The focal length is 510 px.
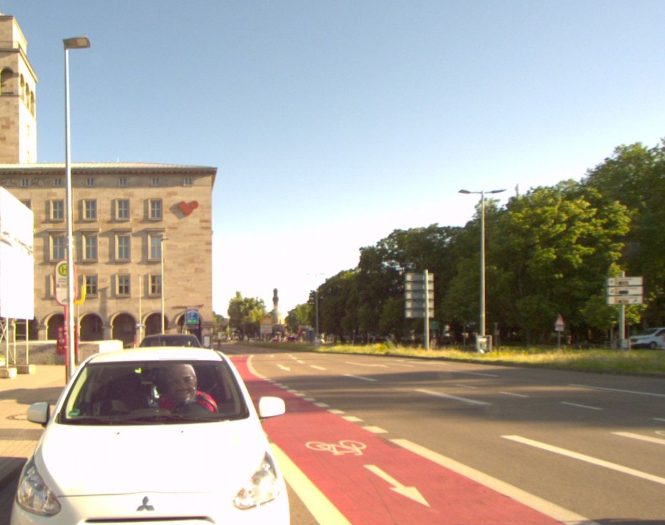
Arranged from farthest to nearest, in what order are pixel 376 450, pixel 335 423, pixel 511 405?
pixel 511 405, pixel 335 423, pixel 376 450

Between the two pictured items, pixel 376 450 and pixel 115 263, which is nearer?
pixel 376 450

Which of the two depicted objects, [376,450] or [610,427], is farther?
[610,427]

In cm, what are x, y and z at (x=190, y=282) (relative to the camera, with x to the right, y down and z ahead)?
(-1553, 193, 5425)

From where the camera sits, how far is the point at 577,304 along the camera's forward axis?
6209cm

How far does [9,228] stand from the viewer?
16.8 meters

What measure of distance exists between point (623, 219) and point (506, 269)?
10.6 meters

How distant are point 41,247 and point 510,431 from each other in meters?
53.4

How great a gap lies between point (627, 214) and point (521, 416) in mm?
56466

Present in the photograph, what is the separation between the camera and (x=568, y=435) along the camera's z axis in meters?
8.90

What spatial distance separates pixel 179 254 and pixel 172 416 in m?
52.6

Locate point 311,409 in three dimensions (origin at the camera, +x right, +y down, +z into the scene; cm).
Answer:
(-50, 320, 1117)

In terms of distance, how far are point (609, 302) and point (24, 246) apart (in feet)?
112

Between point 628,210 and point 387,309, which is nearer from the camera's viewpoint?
point 628,210

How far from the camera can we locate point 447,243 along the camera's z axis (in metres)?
87.0

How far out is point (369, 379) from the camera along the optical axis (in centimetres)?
1862

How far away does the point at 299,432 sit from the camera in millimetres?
8540

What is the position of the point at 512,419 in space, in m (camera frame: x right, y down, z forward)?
(3.13, 2.92, 10.28)

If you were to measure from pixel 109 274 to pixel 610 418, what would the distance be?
165ft

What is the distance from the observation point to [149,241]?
5351 cm

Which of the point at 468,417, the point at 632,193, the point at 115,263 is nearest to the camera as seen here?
the point at 468,417

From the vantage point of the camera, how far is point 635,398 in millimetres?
13236

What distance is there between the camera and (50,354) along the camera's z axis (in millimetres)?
24356
